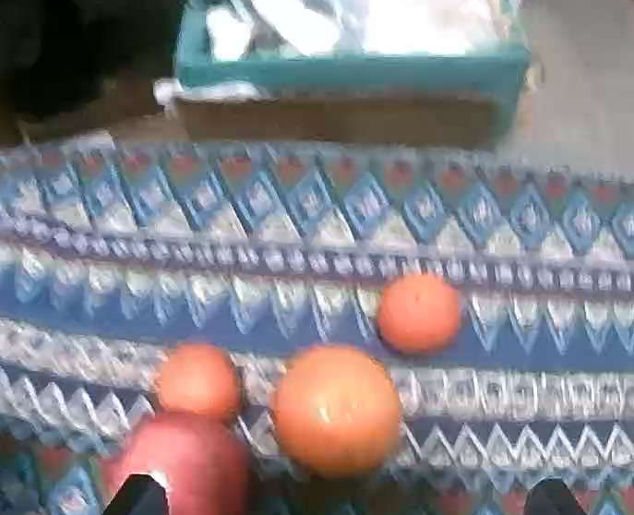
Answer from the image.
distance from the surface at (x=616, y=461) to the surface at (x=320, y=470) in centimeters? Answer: 17.2 centimeters
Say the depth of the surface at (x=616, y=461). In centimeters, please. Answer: 27.7 centimeters
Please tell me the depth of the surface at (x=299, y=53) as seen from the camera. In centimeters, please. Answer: 52.1 centimeters
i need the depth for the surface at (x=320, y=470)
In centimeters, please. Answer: 25.7 centimeters
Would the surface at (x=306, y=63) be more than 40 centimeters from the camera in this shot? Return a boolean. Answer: true
